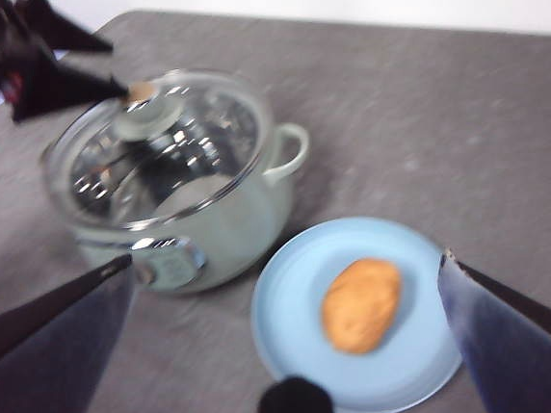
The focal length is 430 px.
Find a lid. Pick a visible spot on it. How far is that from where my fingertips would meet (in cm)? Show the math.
Where the fingertips would meet: at (288, 266), depth ~ 13.4 cm
Lid: at (147, 159), depth ~ 53.7 cm
Forward = object depth - fingertip depth = 53.7 - 13.4 = 40.3 cm
Right of the fingertips ~ -17.4 cm
Down from the fingertips ~ -5.4 cm
Total distance = sqrt(forward**2 + right**2 + down**2) = sqrt(40.3**2 + (-17.4)**2 + (-5.4)**2) = 44.2 cm
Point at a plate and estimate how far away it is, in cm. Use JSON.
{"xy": [387, 380], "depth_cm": 38.1}
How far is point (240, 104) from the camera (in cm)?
49.1
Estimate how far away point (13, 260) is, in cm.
55.2
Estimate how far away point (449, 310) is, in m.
0.124
